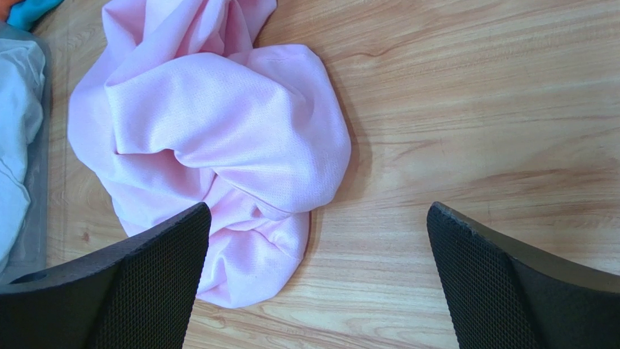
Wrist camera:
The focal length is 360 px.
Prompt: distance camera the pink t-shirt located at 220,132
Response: 231 mm.

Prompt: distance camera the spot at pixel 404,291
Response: 213 mm.

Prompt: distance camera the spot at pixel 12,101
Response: 536 mm.

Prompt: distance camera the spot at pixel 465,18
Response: 198 mm.

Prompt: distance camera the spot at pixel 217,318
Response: 309 mm.

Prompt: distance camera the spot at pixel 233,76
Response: 224 mm.

